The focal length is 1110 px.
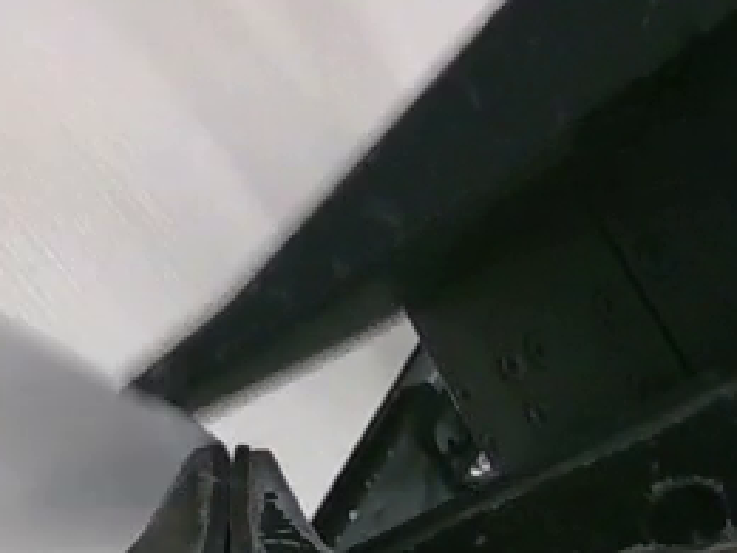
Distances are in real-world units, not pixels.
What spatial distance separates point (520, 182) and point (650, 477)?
40mm

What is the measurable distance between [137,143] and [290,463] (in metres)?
0.168

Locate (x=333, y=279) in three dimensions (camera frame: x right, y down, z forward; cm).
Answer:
(-0.5, 0.0, 14.7)

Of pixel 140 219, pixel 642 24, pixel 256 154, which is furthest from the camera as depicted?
pixel 256 154

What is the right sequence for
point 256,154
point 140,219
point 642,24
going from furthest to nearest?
point 256,154 → point 140,219 → point 642,24

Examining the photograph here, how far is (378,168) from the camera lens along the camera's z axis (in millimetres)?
145

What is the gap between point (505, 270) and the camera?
0.534 feet

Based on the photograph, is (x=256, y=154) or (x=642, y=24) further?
(x=256, y=154)

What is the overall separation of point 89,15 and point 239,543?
437mm

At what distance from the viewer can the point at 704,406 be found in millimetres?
139

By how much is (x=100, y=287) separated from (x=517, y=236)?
34.1 centimetres

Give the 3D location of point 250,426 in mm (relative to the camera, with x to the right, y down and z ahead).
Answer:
(-56, 71, 516)

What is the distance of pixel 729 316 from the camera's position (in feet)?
0.475

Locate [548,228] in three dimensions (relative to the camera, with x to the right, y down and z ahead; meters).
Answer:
(0.024, -0.006, 0.156)

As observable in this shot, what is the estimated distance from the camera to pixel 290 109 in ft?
1.925

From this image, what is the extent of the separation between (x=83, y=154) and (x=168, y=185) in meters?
0.047

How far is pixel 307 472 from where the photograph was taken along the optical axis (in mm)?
535

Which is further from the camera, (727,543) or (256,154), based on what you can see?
(256,154)

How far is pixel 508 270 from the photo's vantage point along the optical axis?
6.40 inches

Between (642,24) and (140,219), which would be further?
(140,219)

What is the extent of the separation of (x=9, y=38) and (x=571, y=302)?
1.222 feet

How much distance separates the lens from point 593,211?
0.498 ft

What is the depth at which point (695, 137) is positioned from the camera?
0.465ft
